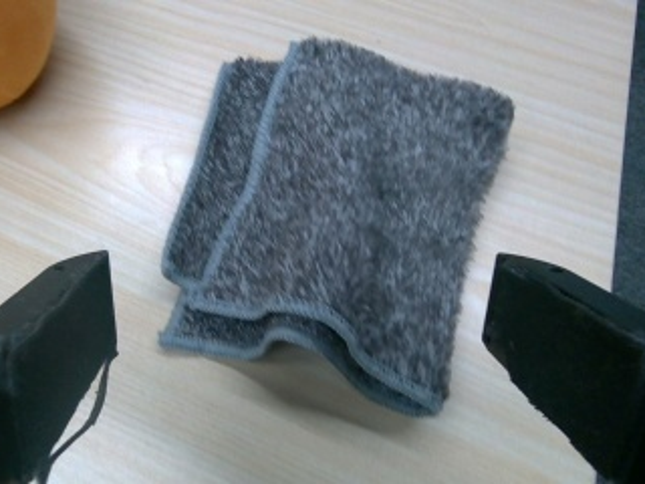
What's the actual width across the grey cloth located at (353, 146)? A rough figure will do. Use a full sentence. A grasp on the grey cloth located at (353, 146) requires a jaw opening of about 12 cm.
